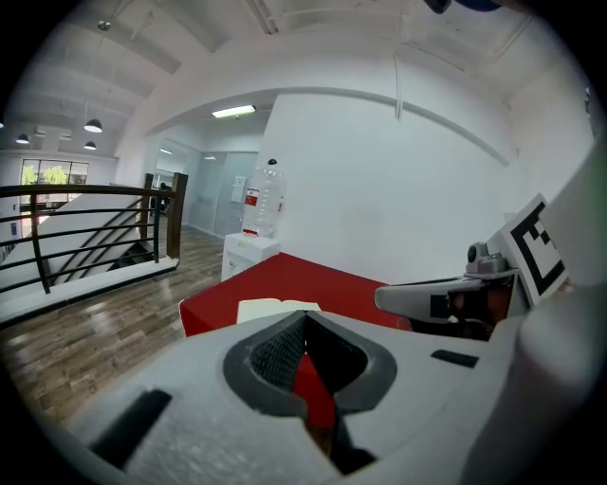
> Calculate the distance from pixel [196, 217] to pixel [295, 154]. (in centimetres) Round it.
Straight line: 451 centimetres.
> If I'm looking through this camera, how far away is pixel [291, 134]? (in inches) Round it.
Its depth is about 40 inches.
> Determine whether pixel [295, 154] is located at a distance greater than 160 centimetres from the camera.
No
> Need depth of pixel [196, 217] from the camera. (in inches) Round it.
Its depth is about 157 inches.
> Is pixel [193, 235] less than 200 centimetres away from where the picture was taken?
No
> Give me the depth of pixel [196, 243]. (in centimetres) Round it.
Depth: 283 centimetres.
